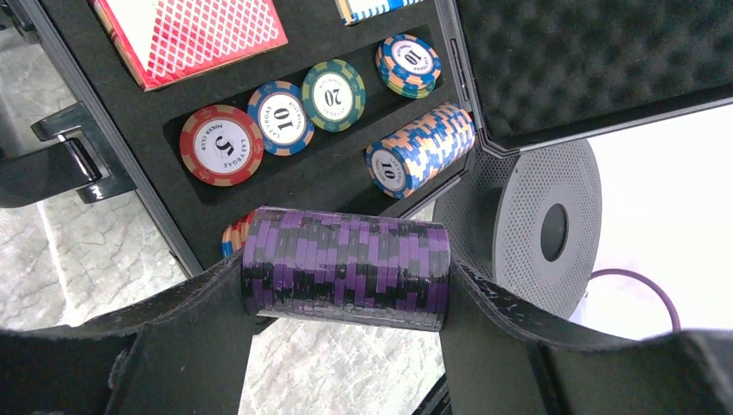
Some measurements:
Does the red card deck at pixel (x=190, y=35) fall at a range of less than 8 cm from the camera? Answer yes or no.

No.

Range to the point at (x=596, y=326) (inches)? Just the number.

23.2

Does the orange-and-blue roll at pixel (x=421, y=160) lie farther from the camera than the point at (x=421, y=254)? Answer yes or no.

Yes.

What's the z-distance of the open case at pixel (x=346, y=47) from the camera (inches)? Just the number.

7.9

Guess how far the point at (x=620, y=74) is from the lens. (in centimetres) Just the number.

25.8

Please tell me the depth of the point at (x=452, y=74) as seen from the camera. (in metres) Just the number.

0.254

